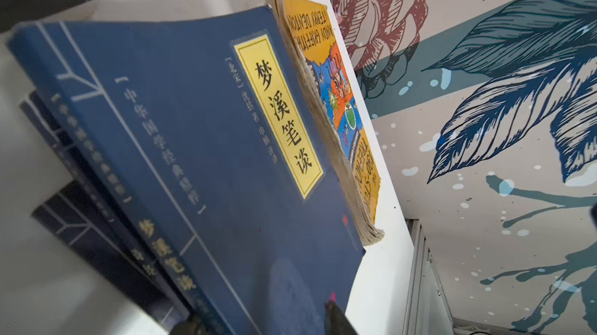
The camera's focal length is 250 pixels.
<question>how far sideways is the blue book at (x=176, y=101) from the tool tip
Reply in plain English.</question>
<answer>The horizontal offset in the image from the tool tip to the blue book at (x=176, y=101) is 3.4 cm left.</answer>
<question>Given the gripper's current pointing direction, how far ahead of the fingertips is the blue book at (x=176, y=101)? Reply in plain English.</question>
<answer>Looking down the gripper's axis, the fingertips are behind the blue book at (x=176, y=101) by 3.6 cm.</answer>
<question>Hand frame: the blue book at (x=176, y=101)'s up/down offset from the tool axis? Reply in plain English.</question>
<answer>On the wrist cam picture, the blue book at (x=176, y=101) is away from where the fingers aim, vertically, by 6.8 cm up.</answer>
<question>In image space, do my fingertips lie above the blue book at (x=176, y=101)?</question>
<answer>No.</answer>
